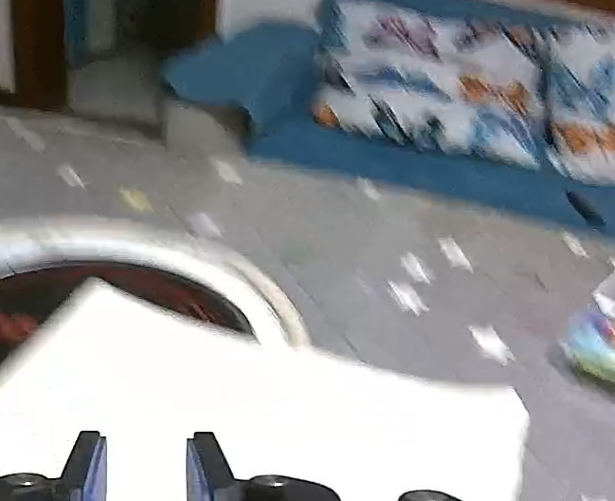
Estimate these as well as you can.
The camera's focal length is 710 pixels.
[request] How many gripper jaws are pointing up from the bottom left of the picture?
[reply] There are two gripper jaws.
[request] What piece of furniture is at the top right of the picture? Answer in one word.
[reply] Sofa
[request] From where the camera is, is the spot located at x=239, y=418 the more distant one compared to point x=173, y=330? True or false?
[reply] false
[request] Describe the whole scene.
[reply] This is a blurry view of a room with a grey floor that has small pale pieces scattered over it. A blue seat with colourful patterned cushions is at the back, and a round, white-rimmed object with a dark red inside is on the left. A large plain white surface fills much of the foreground, with dark gripper parts along the bottom edge.
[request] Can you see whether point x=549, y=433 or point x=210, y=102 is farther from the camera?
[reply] point x=210, y=102
